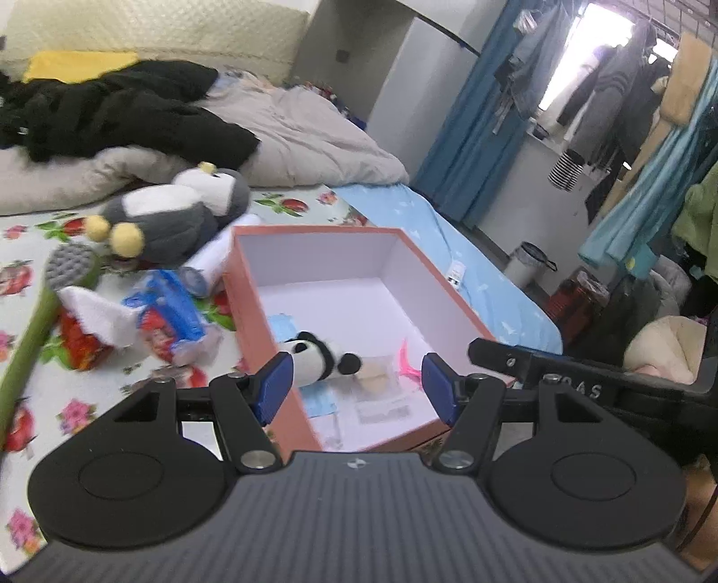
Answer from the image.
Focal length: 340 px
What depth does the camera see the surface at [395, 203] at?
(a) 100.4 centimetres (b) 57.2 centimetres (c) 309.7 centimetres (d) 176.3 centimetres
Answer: a
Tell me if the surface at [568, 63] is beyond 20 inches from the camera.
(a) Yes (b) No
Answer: a
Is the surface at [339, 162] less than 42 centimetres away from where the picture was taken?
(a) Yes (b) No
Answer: b
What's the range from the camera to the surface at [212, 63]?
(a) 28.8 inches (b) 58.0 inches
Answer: b
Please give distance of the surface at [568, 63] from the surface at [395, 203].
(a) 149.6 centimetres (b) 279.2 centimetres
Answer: a
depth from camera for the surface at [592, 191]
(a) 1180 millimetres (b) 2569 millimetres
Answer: a
